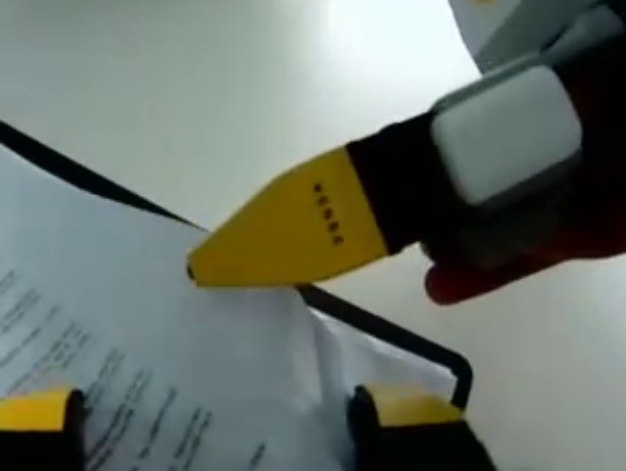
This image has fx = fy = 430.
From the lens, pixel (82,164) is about 191 mm away.
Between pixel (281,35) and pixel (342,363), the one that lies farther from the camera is pixel (281,35).
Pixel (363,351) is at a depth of 146 mm.
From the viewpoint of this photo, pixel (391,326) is 165 mm away.
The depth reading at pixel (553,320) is 184 mm.
